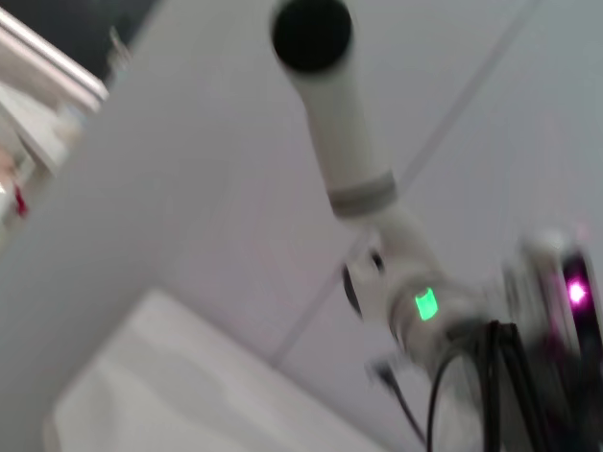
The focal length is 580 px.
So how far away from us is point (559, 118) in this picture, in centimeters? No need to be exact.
around 72 cm

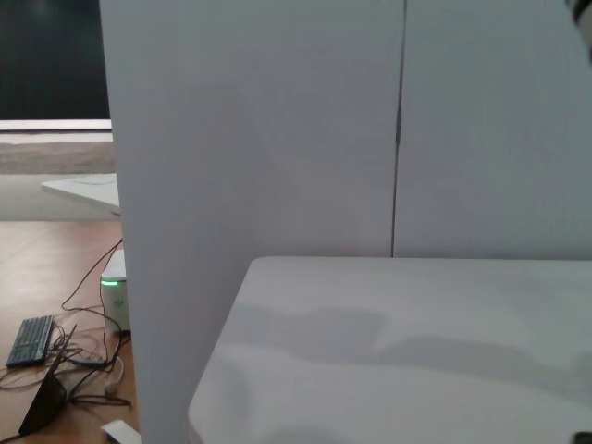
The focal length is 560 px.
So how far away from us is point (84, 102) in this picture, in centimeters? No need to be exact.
around 374 cm

